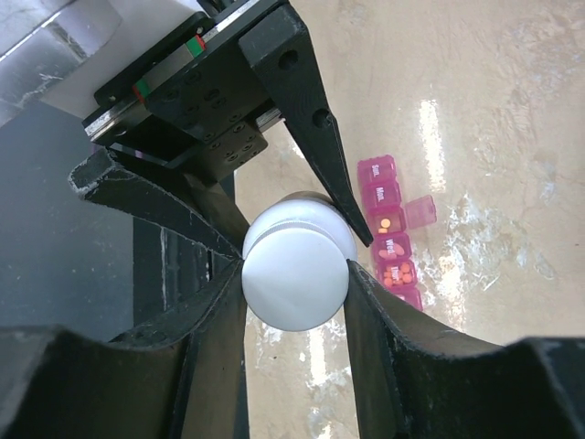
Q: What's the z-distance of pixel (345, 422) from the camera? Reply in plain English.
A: About 15 inches.
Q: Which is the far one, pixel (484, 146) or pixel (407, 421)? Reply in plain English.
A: Pixel (484, 146) is further.
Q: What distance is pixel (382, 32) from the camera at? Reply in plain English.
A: The depth is 17 inches.
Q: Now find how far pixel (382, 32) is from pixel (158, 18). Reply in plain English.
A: About 15 inches.
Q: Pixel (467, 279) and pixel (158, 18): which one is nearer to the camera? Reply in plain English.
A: The closer one is pixel (158, 18).
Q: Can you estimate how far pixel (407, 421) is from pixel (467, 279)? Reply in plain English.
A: approx 13 inches
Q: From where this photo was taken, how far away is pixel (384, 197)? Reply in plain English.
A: Roughly 15 inches.
